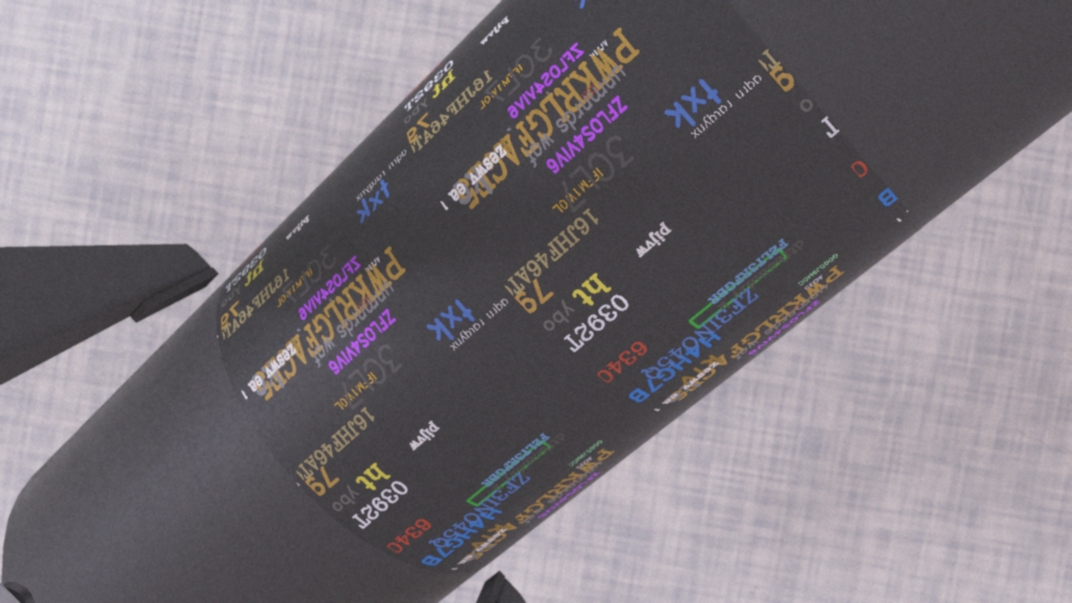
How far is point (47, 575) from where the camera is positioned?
8.51 inches

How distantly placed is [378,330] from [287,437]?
0.03m

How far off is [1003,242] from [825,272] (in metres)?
0.27

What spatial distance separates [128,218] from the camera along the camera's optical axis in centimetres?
40.7

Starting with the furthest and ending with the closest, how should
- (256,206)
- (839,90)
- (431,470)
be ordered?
1. (256,206)
2. (431,470)
3. (839,90)

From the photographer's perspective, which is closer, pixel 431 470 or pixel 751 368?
pixel 431 470

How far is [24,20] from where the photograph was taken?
0.41 metres

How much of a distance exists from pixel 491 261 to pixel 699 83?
0.04 m

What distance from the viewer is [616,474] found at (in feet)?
1.34

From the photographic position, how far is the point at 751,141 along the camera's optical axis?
0.16 m

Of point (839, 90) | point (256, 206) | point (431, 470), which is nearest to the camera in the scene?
point (839, 90)

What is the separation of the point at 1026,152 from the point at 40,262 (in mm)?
370

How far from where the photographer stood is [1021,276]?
0.41 m

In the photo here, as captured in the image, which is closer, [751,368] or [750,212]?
[750,212]

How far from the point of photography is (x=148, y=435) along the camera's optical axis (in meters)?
0.21

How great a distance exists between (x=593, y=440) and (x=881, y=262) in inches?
10.00

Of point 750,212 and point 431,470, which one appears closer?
point 750,212

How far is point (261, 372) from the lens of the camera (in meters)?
0.19

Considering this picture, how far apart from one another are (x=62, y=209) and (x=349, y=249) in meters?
0.27

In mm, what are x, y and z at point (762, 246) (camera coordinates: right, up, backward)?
(38, 9, -170)

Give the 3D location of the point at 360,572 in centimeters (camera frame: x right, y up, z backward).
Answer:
(-3.5, -5.4, -20.1)

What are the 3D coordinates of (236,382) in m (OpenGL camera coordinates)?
(-0.058, -0.016, -0.197)

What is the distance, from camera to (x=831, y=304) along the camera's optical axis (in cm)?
40.9
